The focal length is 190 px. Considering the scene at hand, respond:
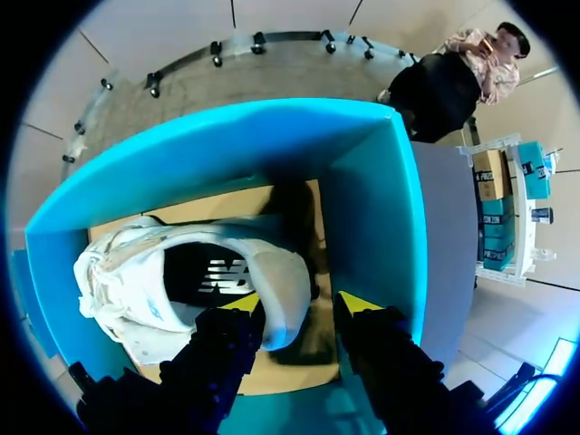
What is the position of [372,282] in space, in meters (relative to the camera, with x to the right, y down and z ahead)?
(0.044, 0.037, 0.109)

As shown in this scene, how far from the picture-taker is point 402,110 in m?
0.794

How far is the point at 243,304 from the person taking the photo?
0.092 metres

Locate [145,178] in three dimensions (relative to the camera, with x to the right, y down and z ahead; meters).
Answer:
(-0.090, -0.026, 0.079)

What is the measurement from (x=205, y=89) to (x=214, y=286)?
1.282m

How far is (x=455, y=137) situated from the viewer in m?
1.180

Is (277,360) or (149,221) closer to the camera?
(149,221)

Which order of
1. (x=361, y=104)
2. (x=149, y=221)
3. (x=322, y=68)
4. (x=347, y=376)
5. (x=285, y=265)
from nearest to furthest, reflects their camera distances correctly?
(x=361, y=104)
(x=285, y=265)
(x=149, y=221)
(x=347, y=376)
(x=322, y=68)

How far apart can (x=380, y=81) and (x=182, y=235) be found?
1.599m

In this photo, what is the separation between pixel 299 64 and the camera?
964 mm

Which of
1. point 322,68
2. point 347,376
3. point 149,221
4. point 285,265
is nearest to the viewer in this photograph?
point 285,265

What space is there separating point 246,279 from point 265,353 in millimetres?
126

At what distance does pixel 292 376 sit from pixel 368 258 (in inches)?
8.43

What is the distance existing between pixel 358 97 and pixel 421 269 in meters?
1.323

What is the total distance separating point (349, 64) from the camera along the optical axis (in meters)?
1.023

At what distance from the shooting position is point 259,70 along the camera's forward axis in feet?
3.031

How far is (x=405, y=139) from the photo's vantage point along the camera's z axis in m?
0.066

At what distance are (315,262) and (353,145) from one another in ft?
0.438

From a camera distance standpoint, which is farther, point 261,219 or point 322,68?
point 322,68

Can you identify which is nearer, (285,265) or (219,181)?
(285,265)

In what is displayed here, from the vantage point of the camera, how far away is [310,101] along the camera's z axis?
0.061 meters

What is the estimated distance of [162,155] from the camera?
6.3 cm

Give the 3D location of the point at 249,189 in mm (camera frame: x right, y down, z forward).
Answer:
(-54, -34, 186)
